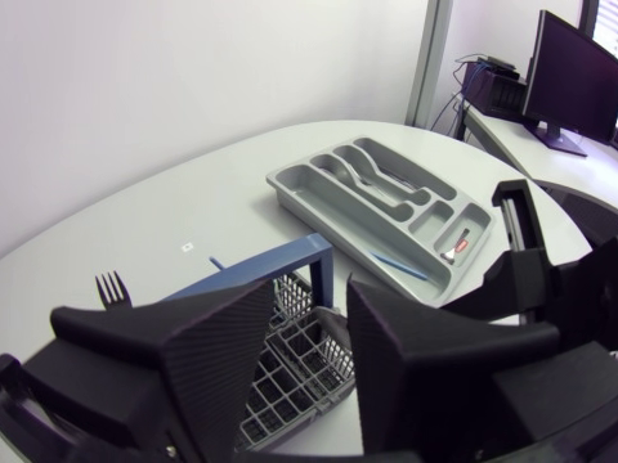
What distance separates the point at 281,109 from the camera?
2.527 ft

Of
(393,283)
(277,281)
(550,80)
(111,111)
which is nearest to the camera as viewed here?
(277,281)

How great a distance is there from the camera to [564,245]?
0.477 metres

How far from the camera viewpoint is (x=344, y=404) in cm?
29.4

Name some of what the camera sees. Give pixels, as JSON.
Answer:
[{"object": "drawer organizer", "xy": [310, 203]}]

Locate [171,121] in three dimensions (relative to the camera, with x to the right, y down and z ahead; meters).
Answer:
(-0.317, -0.245, 0.580)

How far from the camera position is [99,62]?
0.381 meters

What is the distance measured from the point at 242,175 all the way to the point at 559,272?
587mm

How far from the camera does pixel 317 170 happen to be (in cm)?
52.6

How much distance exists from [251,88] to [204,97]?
13.2 cm

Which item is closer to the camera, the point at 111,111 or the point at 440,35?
the point at 111,111

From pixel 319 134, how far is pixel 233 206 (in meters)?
0.359

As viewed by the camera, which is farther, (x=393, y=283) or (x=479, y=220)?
(x=479, y=220)

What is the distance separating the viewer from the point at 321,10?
2.083ft

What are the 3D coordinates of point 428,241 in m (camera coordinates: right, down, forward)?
(0.202, 0.019, 0.469)

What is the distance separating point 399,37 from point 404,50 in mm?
73

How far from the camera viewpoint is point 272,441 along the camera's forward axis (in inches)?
6.69

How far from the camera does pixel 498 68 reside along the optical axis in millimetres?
914
